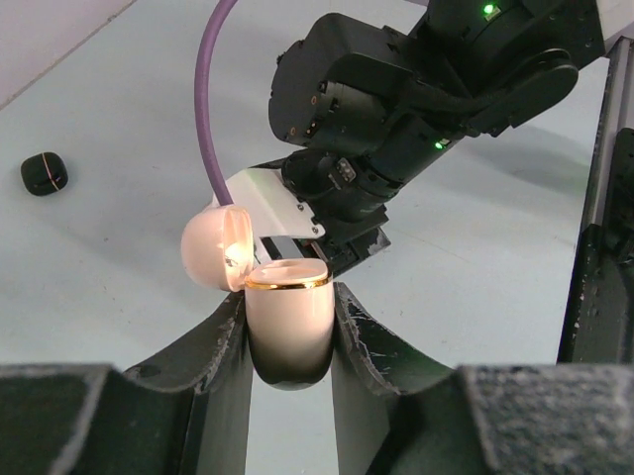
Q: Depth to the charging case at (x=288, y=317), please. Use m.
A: Estimated at 0.098 metres.
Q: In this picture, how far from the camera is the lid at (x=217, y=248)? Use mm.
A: About 101 millimetres.
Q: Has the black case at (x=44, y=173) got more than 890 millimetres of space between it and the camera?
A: No
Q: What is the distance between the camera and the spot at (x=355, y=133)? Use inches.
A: The camera is 9.5 inches from the spot at (x=355, y=133).
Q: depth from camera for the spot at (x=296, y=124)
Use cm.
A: Close to 23.0 centimetres.
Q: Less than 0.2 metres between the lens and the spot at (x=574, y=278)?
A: No
